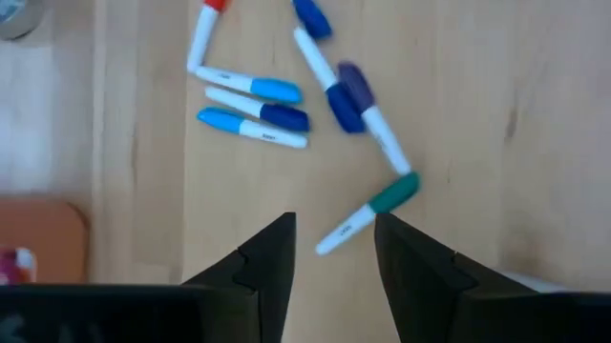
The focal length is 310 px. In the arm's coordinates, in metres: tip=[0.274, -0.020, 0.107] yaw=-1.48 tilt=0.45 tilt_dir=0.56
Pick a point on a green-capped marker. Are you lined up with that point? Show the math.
Green-capped marker: pixel (368, 211)
Where the gripper would land: (357, 209)
Gap right in the picture ≈ 0.007 m
Gap up in the picture ≈ -0.002 m
Picture right, in the arm's axes = (cos(yaw), sin(yaw)) = (cos(-1.48), sin(-1.48)) = (0.091, -0.996)
Picture up, in the arm's axes = (-sin(yaw), cos(yaw)) = (0.996, 0.091)
Move = gap right × picture right + gap up × picture up = 0.007 × (0.091, -0.996) + (-0.002) × (0.996, 0.091) = (-0.001, -0.007) m
Goal = tip + move = (0.274, -0.020) + (-0.001, -0.007) = (0.273, -0.027) m
Length of the move = √((-0.001)² + (-0.007)²) = 0.007 m
Lined up (within 0.02 m)? 0.007 < 0.02, so yes
